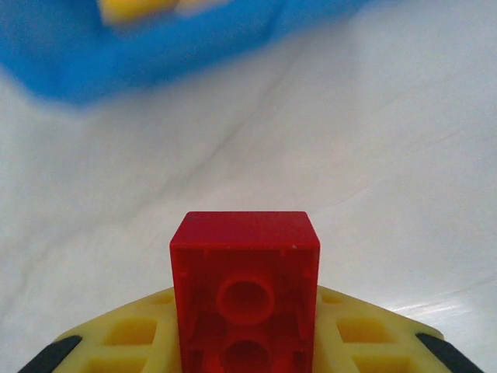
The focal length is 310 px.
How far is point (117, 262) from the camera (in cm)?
19.1
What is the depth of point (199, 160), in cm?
18.3
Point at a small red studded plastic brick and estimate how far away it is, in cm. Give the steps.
Location: (245, 266)
Endpoints: (175, 292), (315, 292)
Size in pixels = 315 - 175 = 140 px
Real size ~ 2.9 cm
Distance = focal length * real size / size in pixels = 310 * 2.9 / 140 = 6.4 cm
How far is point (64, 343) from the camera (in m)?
0.059
